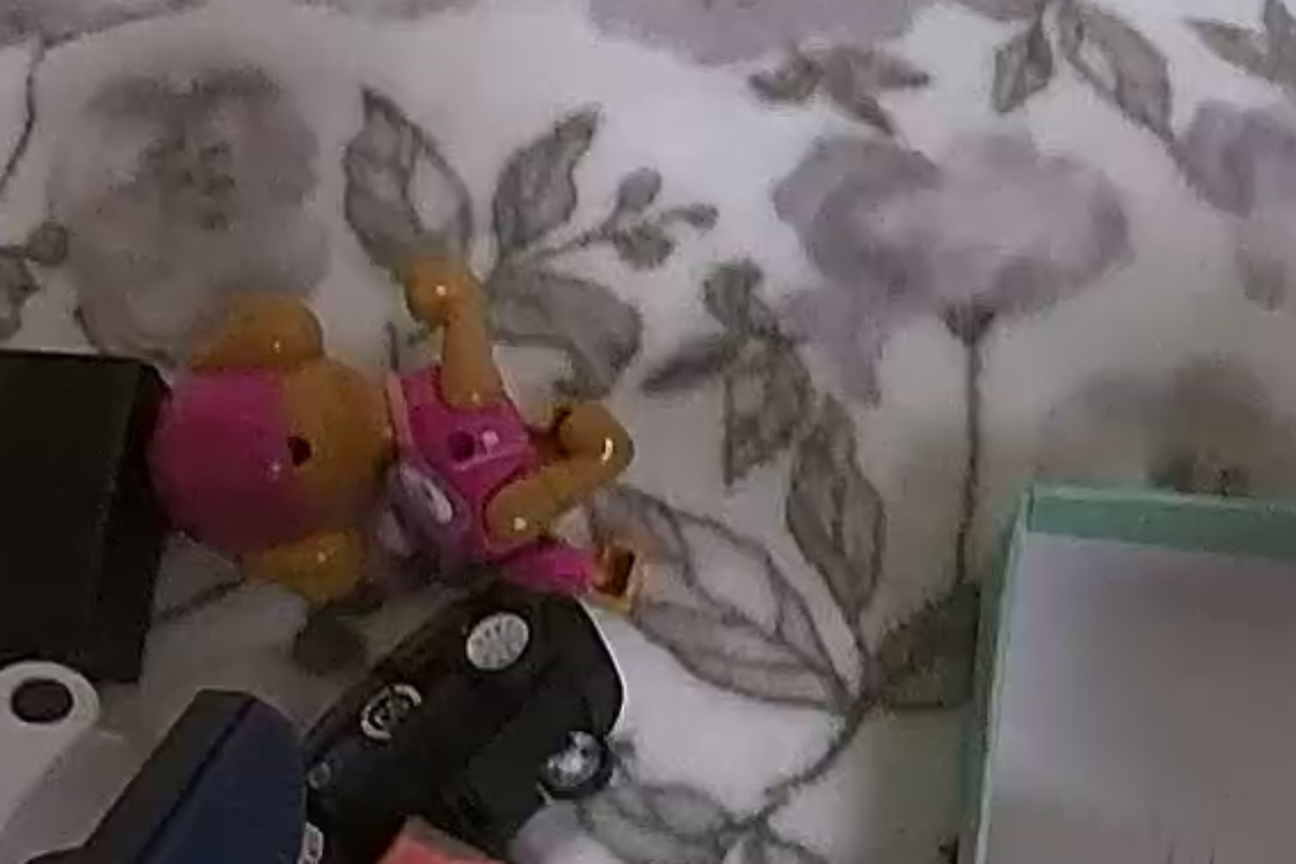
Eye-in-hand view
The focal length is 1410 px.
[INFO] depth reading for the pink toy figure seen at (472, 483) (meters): 0.221
